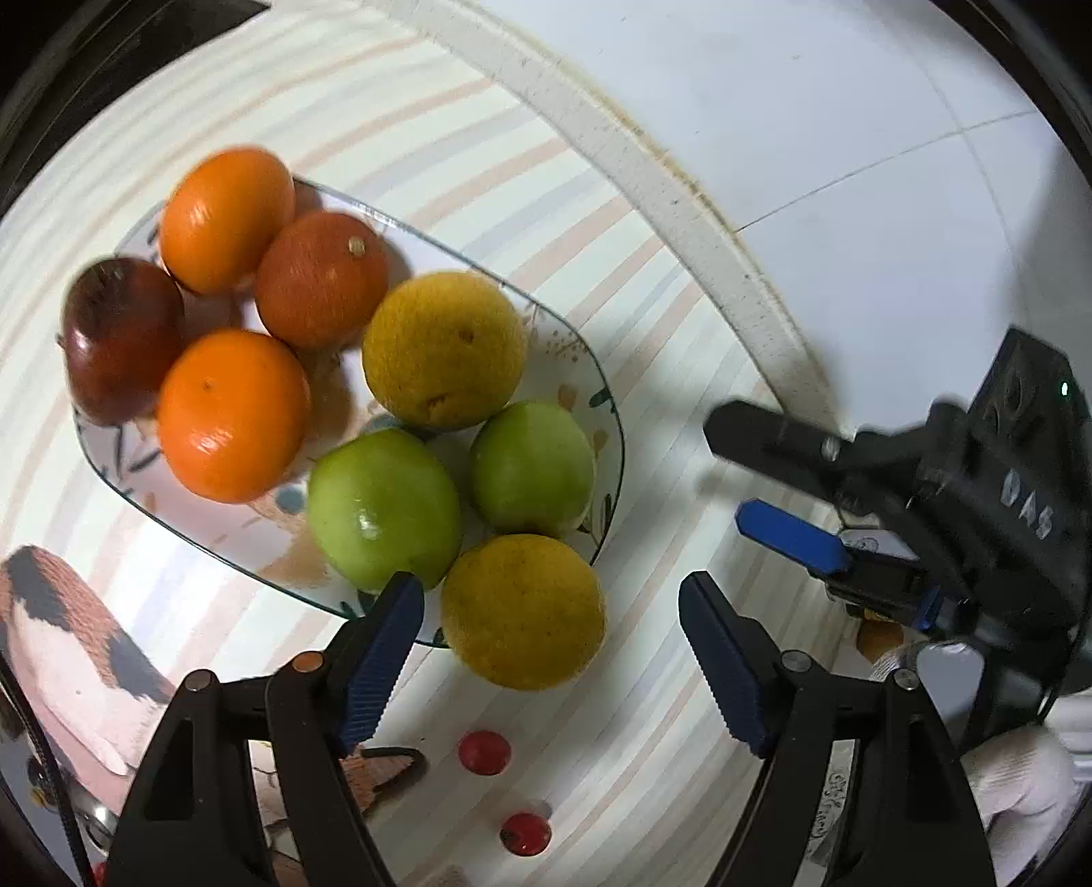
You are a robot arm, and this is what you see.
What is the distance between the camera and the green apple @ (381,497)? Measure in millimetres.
124 mm
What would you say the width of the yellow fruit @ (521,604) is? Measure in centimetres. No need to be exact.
5 cm
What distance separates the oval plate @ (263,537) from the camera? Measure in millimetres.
138 mm
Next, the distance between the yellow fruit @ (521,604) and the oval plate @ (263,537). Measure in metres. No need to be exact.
0.11 m
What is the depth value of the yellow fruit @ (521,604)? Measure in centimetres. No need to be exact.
12 cm
